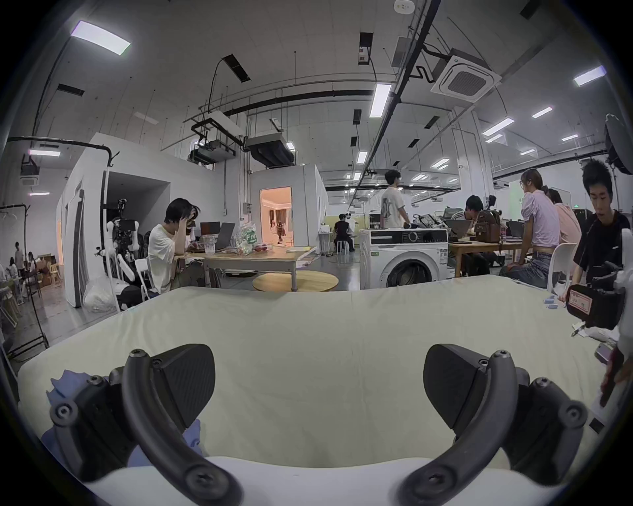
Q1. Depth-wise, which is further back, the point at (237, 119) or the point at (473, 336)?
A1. Looks like the point at (237, 119).

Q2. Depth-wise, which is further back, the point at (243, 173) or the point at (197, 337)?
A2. Looks like the point at (243, 173).

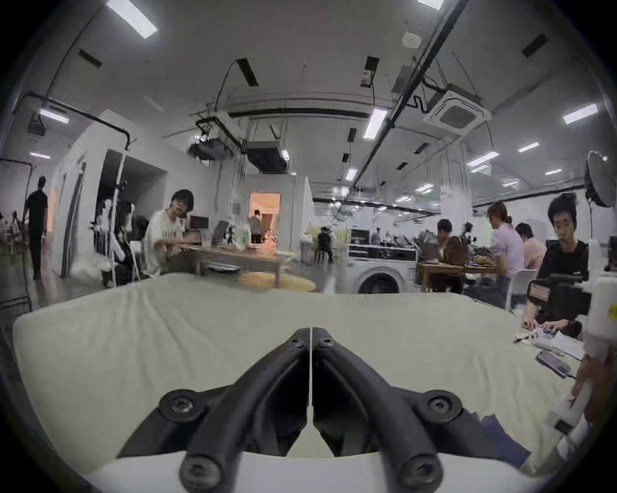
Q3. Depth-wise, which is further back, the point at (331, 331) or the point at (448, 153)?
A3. Looks like the point at (448, 153).

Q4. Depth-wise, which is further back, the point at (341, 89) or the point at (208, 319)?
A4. Looks like the point at (341, 89).

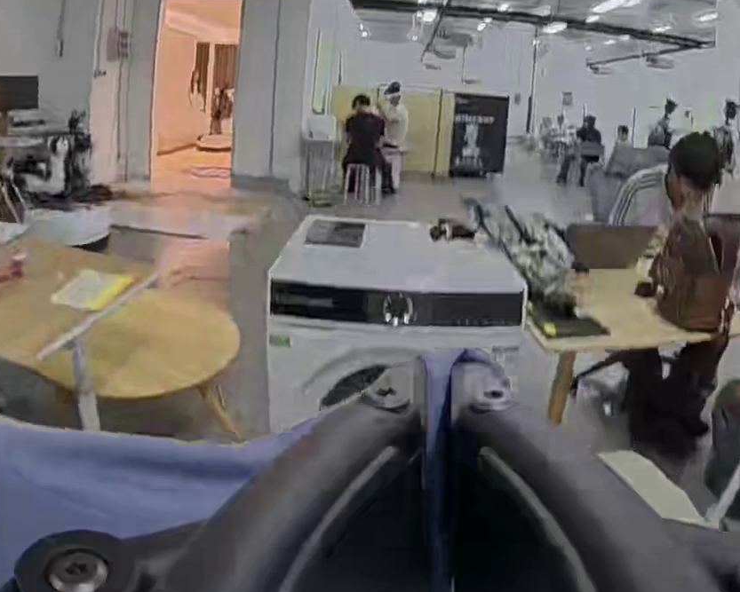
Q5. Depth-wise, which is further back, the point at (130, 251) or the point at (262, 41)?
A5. Looks like the point at (262, 41).

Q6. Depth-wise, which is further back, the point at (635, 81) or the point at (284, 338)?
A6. Looks like the point at (635, 81).

